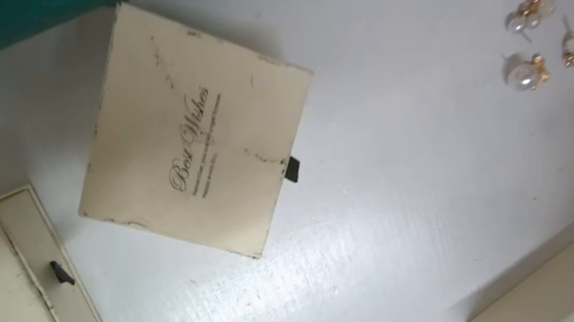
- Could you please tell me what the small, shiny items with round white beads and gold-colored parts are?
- Pearl-style earrings
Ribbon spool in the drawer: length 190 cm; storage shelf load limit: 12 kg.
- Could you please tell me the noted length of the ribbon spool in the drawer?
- The ribbon spool's noted length is 190 cm.
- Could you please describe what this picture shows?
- A worn cream box with printed lettering and a dark pull tab lies on a shiny pale surface, with pearl-like jewelry at the upper right and parts of other cream boxes at the edges.
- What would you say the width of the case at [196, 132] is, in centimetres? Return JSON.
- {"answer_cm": 7.6}
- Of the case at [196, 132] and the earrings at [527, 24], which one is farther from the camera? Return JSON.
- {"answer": "earrings"}
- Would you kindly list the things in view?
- There are cream boxes, pearl-style earrings, a pale surface and something green in the corner.
